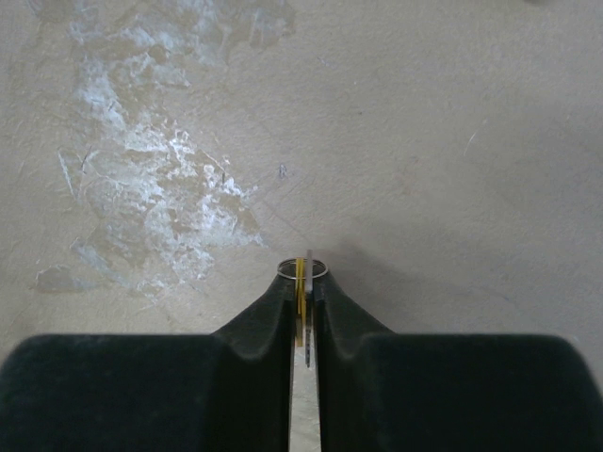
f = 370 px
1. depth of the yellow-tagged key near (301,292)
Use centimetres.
approx. 12.8 cm
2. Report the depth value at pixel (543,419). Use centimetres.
approx. 3.0 cm
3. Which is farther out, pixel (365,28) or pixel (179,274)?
pixel (179,274)
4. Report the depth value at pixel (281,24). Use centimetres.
approx. 14.3 cm
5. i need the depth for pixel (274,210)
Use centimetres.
approx. 15.4 cm
